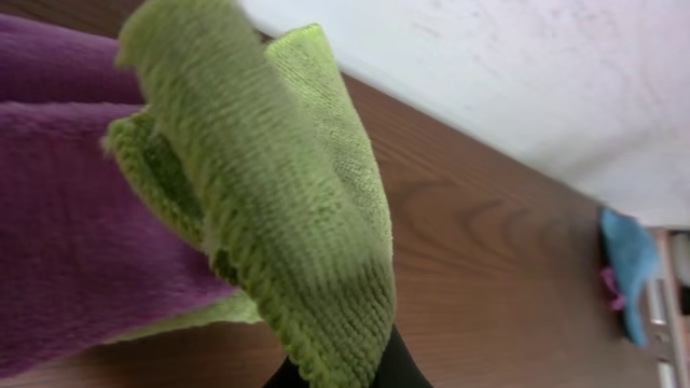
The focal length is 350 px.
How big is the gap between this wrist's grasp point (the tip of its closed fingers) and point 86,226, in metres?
0.099

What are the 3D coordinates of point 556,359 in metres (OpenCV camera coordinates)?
(0.292, 0.231, 0.485)

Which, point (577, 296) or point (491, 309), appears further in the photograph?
point (577, 296)

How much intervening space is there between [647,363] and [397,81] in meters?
0.905

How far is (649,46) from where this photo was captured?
0.319 m

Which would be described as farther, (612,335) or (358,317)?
(612,335)

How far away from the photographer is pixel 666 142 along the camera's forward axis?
0.519 metres

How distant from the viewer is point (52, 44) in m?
0.122

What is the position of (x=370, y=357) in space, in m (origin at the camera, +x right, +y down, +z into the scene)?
(0.004, 0.030, 0.064)

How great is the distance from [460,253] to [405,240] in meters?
0.088

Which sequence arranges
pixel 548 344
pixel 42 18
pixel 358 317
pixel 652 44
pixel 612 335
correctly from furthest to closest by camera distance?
pixel 612 335, pixel 548 344, pixel 652 44, pixel 42 18, pixel 358 317

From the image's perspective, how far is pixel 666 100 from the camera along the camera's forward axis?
40.7 cm

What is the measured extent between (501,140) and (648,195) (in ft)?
1.776

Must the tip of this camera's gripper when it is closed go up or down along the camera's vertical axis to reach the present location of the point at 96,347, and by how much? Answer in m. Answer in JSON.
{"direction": "down", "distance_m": 0.038}

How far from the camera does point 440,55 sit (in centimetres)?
33.5

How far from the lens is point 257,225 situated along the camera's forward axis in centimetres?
6.2

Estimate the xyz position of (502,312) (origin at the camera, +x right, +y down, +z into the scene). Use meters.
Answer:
(0.182, 0.138, 0.408)

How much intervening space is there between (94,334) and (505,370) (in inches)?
15.96

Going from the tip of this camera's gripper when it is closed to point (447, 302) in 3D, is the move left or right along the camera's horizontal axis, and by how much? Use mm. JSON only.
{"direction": "right", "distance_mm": 99}

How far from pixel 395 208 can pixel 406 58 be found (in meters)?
0.147

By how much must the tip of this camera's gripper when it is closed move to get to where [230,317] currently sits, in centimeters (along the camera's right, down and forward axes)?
(-6.4, 3.5, 9.8)

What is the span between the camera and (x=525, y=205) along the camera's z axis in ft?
1.620

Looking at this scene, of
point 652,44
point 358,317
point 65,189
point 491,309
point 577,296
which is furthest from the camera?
point 577,296

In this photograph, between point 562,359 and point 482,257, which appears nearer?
point 482,257

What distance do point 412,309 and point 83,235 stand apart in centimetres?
25.4

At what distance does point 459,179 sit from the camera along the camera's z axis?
39.3 cm

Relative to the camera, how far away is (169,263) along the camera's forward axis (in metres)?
0.141
